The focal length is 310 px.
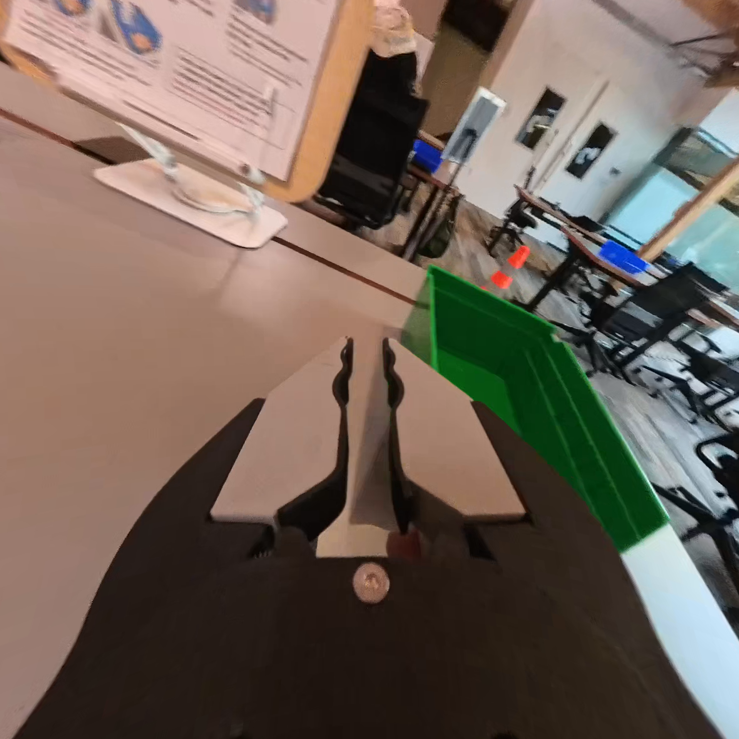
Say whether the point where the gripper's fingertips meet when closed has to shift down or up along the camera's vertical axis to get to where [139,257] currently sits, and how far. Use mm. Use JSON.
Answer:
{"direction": "up", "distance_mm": 112}

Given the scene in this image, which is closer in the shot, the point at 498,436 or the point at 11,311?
the point at 498,436

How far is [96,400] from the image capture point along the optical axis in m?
0.23

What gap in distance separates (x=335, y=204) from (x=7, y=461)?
6.726 feet

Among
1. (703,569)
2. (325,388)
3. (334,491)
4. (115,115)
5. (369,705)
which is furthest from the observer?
(703,569)

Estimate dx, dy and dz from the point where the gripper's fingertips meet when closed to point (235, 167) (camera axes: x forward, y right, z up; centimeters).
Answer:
(18.9, -14.7, 20.8)

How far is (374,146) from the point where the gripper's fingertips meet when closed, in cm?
189.3

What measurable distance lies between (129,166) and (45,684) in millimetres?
586

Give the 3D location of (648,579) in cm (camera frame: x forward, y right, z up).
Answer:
(33.5, 30.2, -22.7)

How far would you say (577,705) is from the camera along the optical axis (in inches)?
1.52

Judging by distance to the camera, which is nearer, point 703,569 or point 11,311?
point 11,311

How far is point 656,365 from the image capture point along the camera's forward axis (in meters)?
3.40

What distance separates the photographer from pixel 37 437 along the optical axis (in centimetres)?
20.0

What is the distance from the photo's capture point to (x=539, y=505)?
0.216ft

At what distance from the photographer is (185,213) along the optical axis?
0.44m

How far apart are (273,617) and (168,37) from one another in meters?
0.49

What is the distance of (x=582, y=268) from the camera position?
15.394 feet

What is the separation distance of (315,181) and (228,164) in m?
0.10

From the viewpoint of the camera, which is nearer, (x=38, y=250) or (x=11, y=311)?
(x=11, y=311)

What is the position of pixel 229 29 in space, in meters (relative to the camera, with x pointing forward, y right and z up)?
(0.312, -0.140, 0.342)

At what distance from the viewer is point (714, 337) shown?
3.45m

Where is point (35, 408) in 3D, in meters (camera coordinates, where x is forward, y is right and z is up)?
(0.210, -0.226, -0.026)

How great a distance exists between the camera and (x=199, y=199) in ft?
1.52

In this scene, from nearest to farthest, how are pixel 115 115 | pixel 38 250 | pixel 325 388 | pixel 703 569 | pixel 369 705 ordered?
pixel 369 705 → pixel 325 388 → pixel 38 250 → pixel 115 115 → pixel 703 569

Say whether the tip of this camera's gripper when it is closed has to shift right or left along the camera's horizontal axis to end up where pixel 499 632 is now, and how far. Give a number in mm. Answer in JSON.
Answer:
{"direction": "right", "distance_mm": 19}

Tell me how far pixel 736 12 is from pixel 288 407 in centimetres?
744.5

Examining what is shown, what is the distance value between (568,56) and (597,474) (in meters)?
7.13
